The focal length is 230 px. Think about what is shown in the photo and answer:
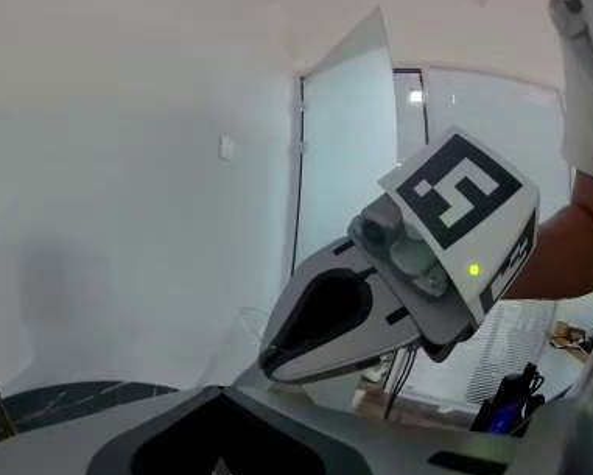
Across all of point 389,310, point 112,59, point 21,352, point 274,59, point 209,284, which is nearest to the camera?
point 389,310

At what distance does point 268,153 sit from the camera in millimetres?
1252

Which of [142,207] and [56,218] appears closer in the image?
[56,218]

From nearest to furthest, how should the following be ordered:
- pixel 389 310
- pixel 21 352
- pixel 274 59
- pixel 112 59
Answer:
pixel 389 310 → pixel 21 352 → pixel 112 59 → pixel 274 59

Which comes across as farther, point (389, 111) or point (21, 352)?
point (389, 111)

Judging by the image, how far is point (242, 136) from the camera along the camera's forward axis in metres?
1.025

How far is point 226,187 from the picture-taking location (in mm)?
941

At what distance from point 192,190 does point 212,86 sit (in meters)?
0.454

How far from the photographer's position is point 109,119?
45.9cm

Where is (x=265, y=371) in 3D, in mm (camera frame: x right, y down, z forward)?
(-18, 95, 151)

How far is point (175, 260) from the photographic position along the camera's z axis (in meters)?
0.701

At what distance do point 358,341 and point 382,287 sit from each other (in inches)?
1.53

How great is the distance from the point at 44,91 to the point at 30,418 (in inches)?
28.80

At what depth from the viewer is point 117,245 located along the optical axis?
0.504 meters

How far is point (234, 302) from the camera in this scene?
3.388 feet

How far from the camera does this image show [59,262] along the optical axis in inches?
13.96

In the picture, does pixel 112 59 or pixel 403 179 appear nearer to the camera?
pixel 403 179

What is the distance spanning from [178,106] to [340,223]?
45.02 inches

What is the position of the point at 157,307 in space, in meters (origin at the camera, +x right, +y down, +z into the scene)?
(-0.433, 0.223, 0.634)

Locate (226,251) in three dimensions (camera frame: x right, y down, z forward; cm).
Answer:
(-29.1, 5.6, 96.0)

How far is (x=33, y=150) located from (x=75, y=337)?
0.470 meters

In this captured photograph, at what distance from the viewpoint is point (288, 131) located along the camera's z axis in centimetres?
148.8

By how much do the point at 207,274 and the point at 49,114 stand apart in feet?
2.391
